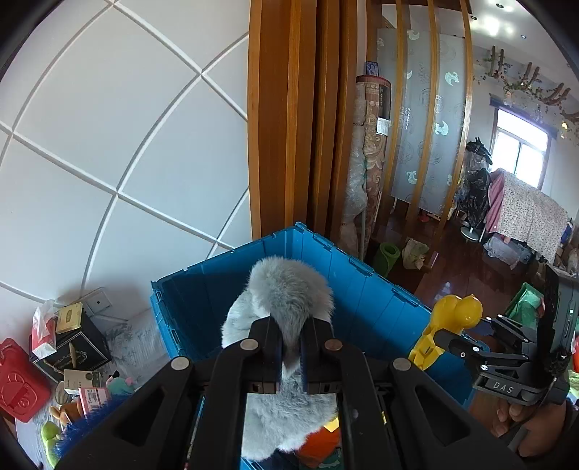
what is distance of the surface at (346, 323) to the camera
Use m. About 0.538 metres.
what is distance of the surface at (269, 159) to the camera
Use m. About 0.689 metres.
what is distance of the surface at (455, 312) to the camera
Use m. About 0.167 metres.
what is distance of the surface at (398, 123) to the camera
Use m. About 1.062 metres.
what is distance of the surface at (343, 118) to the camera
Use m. About 0.792 metres.
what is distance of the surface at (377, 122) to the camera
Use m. About 0.976 metres.
